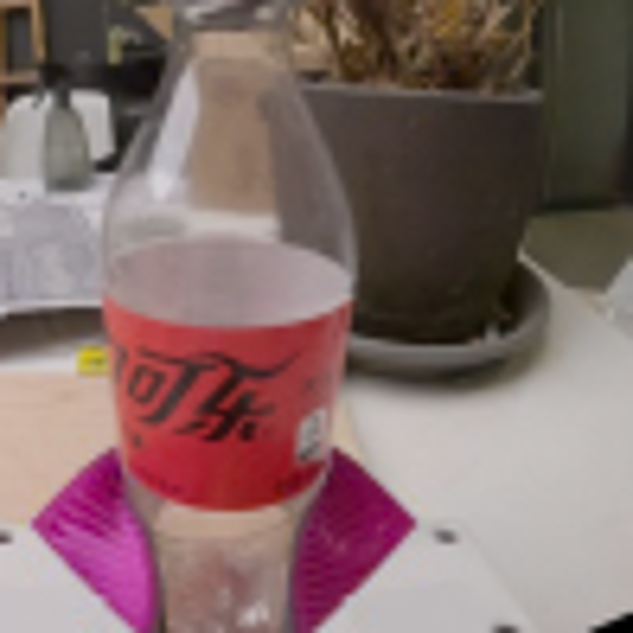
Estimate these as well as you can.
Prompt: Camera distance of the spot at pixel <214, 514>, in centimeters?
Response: 10.8 cm.

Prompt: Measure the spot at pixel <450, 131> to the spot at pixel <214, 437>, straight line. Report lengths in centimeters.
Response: 28.9 cm.

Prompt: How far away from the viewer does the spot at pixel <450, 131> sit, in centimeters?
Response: 33.1 cm.

